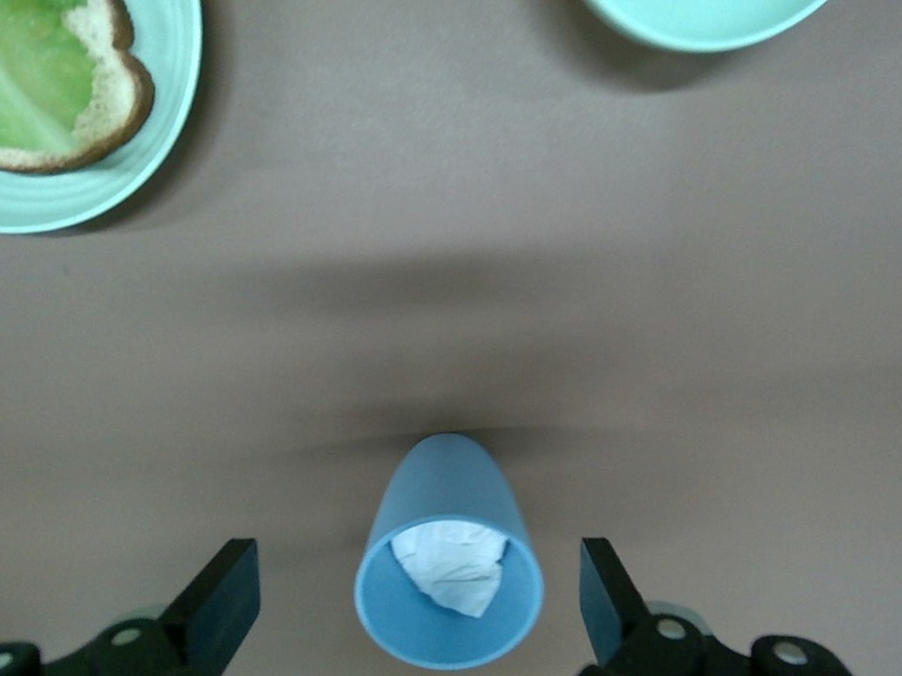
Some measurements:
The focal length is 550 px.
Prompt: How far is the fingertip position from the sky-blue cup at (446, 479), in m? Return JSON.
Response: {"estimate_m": 0.091}

